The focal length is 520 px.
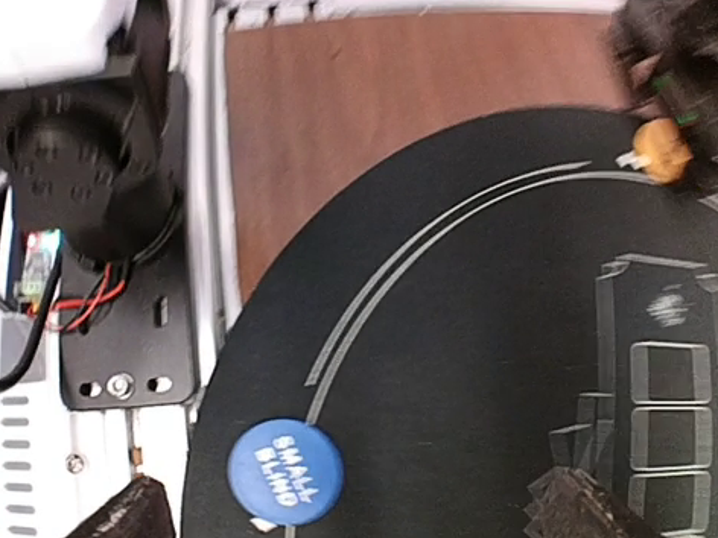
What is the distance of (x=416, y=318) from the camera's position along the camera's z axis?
0.25 meters

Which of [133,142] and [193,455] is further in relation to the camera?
[193,455]

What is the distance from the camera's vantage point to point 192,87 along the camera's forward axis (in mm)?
291

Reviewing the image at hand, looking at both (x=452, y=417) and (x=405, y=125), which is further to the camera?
(x=405, y=125)

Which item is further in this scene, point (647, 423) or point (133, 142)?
point (647, 423)

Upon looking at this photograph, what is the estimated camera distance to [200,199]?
0.858 ft

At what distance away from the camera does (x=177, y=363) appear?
22.8 cm

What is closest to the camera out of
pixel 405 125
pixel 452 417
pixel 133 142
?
pixel 133 142

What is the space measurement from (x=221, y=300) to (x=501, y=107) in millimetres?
201

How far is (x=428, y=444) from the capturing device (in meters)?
0.23

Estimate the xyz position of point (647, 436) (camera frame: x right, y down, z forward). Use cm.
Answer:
(14.9, 8.9, 23.1)

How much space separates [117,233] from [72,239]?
0.02 m

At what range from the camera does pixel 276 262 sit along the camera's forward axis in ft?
0.83

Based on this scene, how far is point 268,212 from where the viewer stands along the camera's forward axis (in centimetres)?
26.6

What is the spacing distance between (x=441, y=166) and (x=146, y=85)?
0.18m

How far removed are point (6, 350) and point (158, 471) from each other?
0.10 metres

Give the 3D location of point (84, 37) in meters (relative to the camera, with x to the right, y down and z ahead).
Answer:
(-0.069, -0.057, 0.108)

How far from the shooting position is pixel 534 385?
239 mm

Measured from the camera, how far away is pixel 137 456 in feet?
0.71

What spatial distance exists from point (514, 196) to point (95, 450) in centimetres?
25.4

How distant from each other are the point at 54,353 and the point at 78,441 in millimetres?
47

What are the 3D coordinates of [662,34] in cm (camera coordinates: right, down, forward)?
(15.5, -11.6, 21.1)

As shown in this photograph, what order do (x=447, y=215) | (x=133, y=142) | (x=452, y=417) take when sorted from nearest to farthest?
(x=133, y=142) → (x=452, y=417) → (x=447, y=215)
